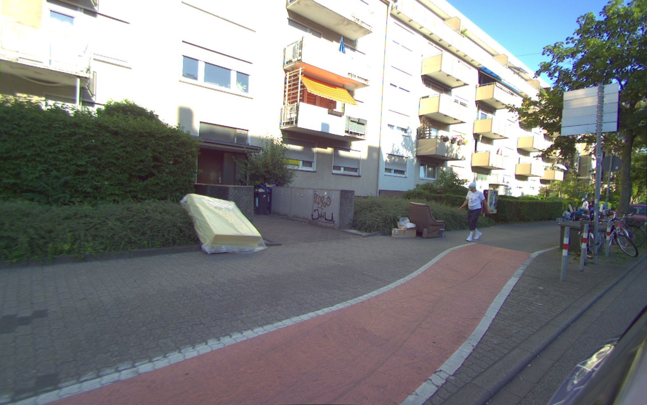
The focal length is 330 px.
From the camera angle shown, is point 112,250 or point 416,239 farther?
point 416,239

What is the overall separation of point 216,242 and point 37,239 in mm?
2542

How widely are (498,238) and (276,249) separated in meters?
7.46

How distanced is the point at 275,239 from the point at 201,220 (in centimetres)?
195

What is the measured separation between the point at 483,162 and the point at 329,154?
1660 cm

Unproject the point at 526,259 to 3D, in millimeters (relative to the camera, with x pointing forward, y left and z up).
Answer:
(7255, -4492, -1272)

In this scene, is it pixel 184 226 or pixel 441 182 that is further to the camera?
pixel 441 182

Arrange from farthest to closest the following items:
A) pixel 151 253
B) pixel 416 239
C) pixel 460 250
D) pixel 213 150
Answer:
1. pixel 213 150
2. pixel 416 239
3. pixel 460 250
4. pixel 151 253

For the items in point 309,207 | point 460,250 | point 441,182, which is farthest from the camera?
point 441,182

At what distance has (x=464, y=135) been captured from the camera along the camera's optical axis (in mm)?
27850

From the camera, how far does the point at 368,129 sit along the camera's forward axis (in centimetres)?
1781

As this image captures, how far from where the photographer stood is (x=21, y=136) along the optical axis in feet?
21.2

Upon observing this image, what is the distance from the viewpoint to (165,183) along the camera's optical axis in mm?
8154

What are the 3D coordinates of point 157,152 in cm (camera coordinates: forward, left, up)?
(787, 380, 105)

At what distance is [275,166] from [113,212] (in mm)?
7737

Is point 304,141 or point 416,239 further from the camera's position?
point 304,141

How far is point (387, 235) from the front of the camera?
954 cm

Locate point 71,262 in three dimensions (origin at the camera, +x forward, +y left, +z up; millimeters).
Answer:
(4933, 3647, -900)

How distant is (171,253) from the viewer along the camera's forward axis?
231 inches

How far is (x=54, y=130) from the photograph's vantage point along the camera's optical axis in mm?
6690

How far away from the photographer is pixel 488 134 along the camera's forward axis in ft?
99.3

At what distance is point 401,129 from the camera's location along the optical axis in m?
22.9

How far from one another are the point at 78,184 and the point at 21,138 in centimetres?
122
